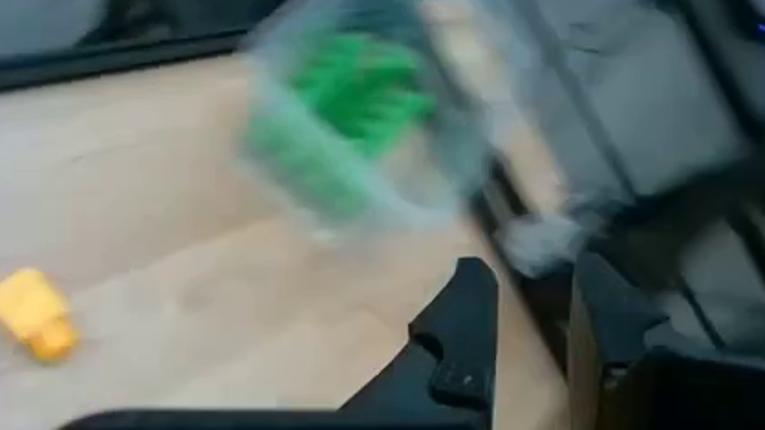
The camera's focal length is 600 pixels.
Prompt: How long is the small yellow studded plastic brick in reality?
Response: About 59 mm.

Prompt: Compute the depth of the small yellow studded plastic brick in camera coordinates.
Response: About 367 mm.

